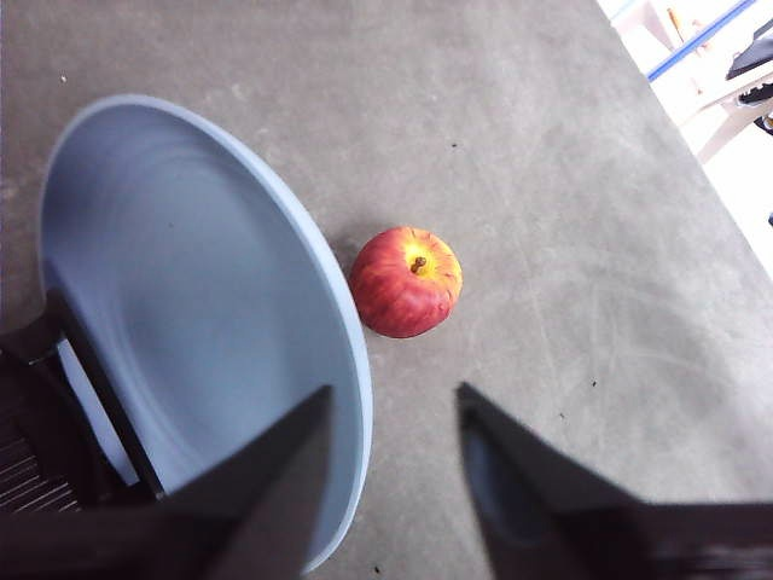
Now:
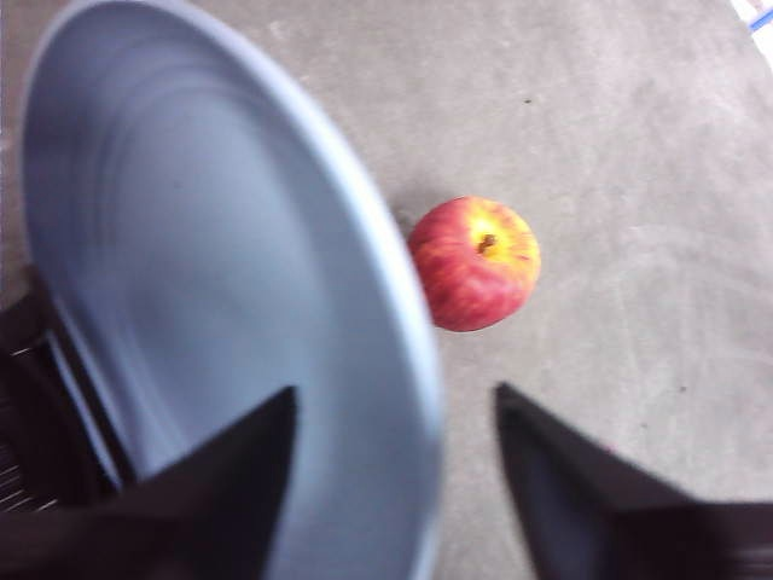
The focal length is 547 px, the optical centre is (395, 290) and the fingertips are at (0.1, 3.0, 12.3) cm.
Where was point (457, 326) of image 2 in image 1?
[397, 333]
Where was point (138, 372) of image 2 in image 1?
[134, 376]
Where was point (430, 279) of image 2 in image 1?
[373, 295]
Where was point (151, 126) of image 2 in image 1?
[146, 183]
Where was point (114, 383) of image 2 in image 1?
[113, 385]
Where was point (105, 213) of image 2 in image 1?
[109, 248]
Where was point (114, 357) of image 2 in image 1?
[113, 364]
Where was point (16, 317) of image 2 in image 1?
[33, 333]
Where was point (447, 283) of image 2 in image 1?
[386, 297]
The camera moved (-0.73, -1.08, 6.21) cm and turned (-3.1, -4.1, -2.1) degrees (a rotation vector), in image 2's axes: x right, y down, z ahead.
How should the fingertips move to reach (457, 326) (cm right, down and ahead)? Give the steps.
In image 1: (397, 333)
Lens distortion: small
Without the rotation = (397, 333) rotated by (3.1, 4.1, 2.1) degrees = (435, 304)
Shift in x = 435 - 457 = -22 px
Pixels from centre = 435 - 395 = 40 px
Depth = (focal length * move right - pixels from centre * move ahead) / shift = (547 * (-0.73) - 40 * 6.21) / (-22) = (-399.31 - 248.4) / (-22) = -647.71 / (-22) = 29.4 cm
Right of the camera = (x - centre x) * depth / focal length = (457 - 395) * 29.4 / 547 = 3.3 cm
Down from the camera = (y - centre y) * depth / focal length = (326 - 290) * 29.4 / 547 = 1.9 cm
From the fingertips = (right, down, depth) - fingertips = (3.3, 1.9, 29.4) - (0.1, 3.0, 12.3) = (3.2, -1.1, 17.1) cm
If I closed now, would that point be between the fingertips? no
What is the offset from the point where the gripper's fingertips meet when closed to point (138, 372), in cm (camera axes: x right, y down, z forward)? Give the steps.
In image 1: (134, 376)
Lens distortion: small
Without the rotation = (134, 376) rotated by (3.1, 4.1, 2.1) degrees = (180, 335)
Shift in x = 180 - 138 = 42 px
Pixels from centre = 180 - 395 = -215 px
Depth = (focal length * move right - pixels from centre * move ahead) / shift = (547 * (-0.73) - (-215) * 6.21) / 42 = (-399.31 - (-1335.15)) / 42 = 935.84 / 42 = 22.3 cm
Right of the camera = (x - centre x) * depth / focal length = (138 - 395) * 22.3 / 547 = -10.5 cm
Down from the camera = (y - centre y) * depth / focal length = (372 - 290) * 22.3 / 547 = 3.3 cm
From the fingertips = (right, down, depth) - fingertips = (-10.5, 3.3, 22.3) - (0.1, 3.0, 12.3) = (-10.6, 0.3, 10.0) cm
If I closed now, would that point be between the fingertips? no
